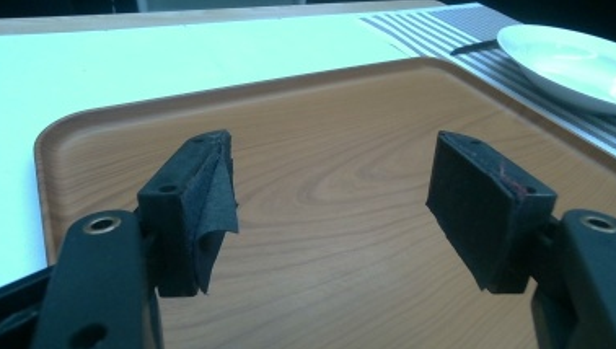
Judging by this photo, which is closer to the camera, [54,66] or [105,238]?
[105,238]

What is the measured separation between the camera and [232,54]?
1.190 ft

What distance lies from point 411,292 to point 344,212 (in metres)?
0.060

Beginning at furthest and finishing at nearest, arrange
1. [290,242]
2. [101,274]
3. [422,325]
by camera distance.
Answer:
1. [290,242]
2. [422,325]
3. [101,274]

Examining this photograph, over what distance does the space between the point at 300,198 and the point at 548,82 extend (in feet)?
0.946

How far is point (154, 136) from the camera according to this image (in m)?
0.246

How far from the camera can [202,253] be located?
0.280ft

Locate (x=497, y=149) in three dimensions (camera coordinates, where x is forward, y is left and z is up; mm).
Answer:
(284, -154, 21)

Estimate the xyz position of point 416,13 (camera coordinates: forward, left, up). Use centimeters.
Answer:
(54.4, -16.7, 24.8)

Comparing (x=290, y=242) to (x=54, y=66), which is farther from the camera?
(x=54, y=66)

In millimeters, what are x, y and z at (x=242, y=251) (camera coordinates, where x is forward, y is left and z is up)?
(184, 34, -40)

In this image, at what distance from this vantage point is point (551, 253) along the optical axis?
0.071 metres

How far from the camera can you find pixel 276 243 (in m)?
0.191

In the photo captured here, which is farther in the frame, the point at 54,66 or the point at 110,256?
the point at 54,66

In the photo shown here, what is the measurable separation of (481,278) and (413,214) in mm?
137

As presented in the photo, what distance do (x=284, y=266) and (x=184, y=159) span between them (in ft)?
0.347

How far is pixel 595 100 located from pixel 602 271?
353 mm

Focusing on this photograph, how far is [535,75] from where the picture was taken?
13.67 inches

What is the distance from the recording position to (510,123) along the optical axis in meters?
0.323

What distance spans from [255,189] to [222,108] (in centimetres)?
9.4

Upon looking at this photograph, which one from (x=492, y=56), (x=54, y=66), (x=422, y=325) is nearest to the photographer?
(x=422, y=325)

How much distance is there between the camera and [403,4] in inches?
22.93

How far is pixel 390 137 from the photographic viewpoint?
280 mm
